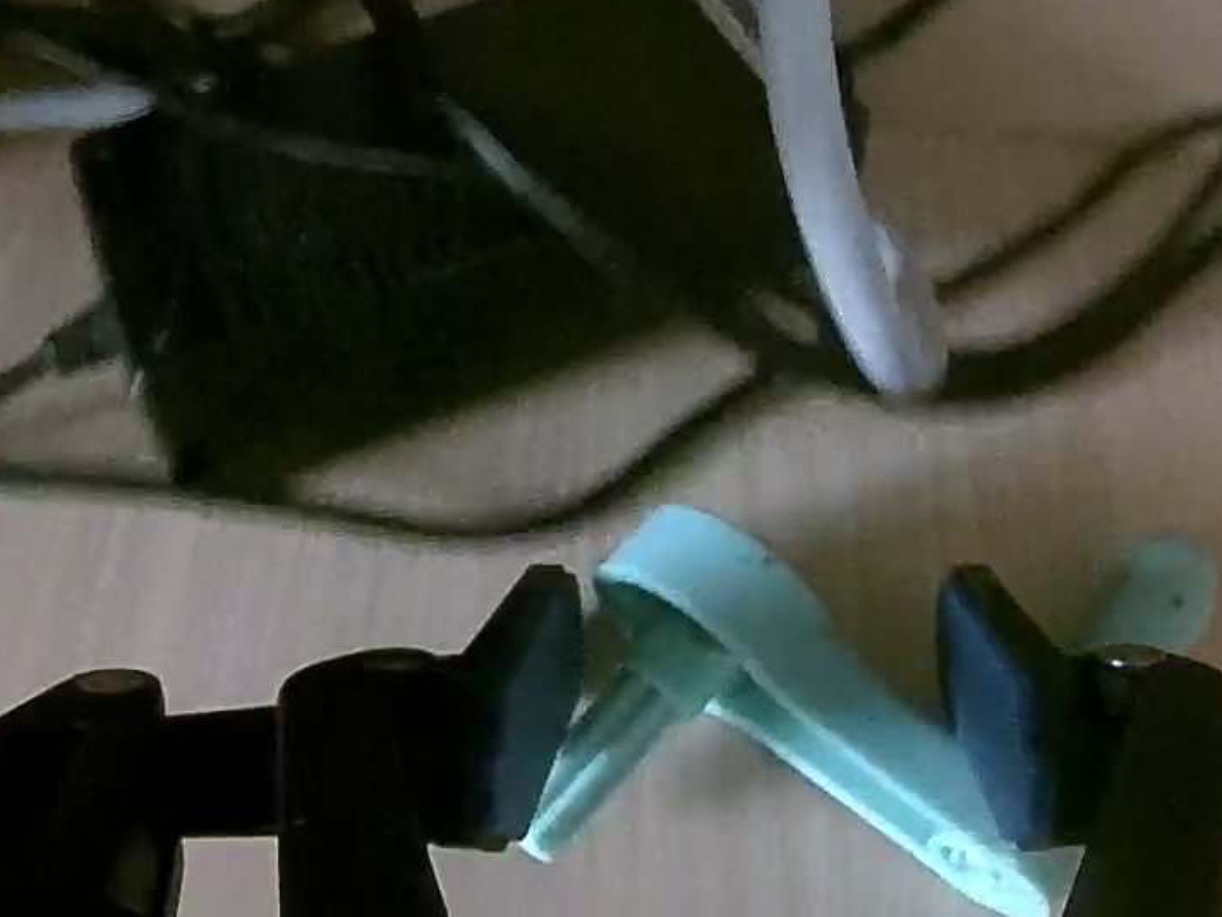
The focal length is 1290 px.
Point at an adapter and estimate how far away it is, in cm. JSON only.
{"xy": [304, 309], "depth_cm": 15.7}
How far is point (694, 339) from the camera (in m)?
0.20
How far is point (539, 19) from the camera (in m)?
0.19
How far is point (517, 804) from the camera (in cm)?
10.1
